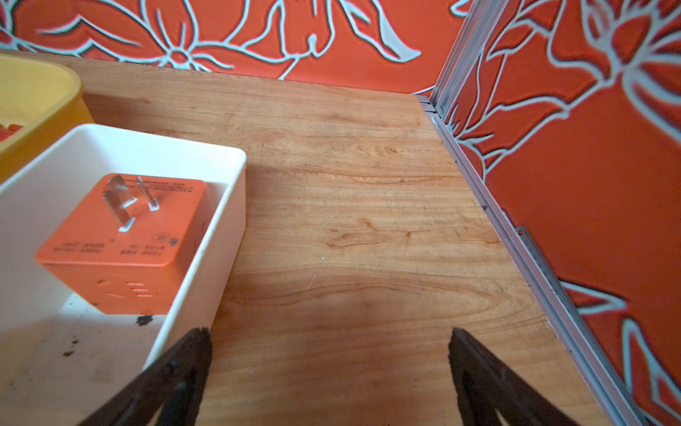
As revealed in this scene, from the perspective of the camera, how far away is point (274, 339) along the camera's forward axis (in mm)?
160

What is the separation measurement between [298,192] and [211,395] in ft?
0.534

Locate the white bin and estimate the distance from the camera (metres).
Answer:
(224,206), 0.135 metres

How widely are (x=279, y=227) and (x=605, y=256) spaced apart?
1.054 ft

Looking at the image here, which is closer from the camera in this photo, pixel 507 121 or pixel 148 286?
pixel 148 286

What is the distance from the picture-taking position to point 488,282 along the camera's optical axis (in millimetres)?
217

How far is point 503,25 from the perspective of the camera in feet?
1.150

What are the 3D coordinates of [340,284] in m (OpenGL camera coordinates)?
(0.005, -0.057, -0.191)

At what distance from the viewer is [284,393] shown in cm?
14.3

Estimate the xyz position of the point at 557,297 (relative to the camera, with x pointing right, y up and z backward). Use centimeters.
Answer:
(24.7, -9.2, -26.2)

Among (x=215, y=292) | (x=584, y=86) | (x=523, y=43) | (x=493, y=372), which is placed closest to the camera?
(x=493, y=372)

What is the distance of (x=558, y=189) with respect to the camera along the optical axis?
278 mm

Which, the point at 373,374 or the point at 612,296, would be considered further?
the point at 612,296

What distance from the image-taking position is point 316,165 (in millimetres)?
277

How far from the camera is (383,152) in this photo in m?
0.315

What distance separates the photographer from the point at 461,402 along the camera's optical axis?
3.40 inches

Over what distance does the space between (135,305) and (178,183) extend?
0.072 metres

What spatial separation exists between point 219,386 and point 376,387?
96 millimetres
